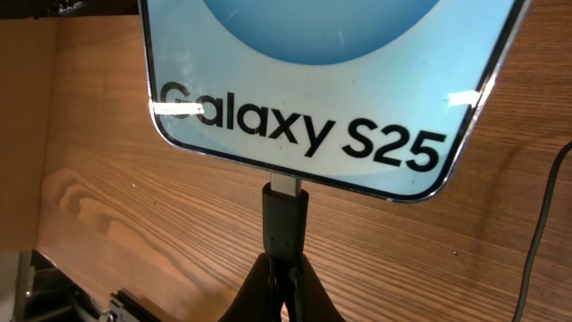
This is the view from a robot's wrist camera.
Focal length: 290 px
<question>Which is farther from the spot the photo was taken from, the spot at pixel (x=282, y=103) or the spot at pixel (x=57, y=19)?</question>
<answer>The spot at pixel (x=57, y=19) is further away.</answer>
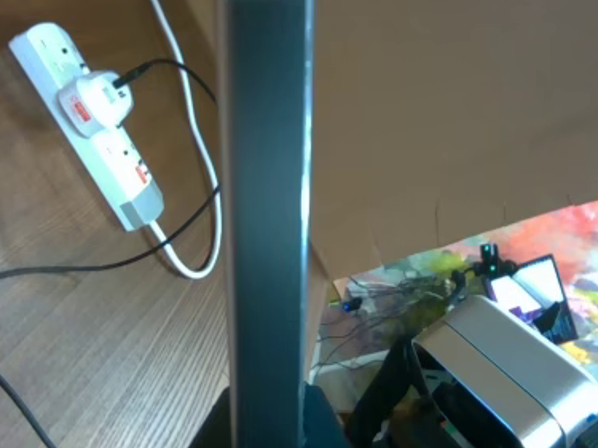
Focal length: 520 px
<question>Which is farther from the spot the photo was taken from, the spot at pixel (x=45, y=69) or the spot at pixel (x=393, y=369)?</question>
<answer>The spot at pixel (x=393, y=369) is further away.</answer>
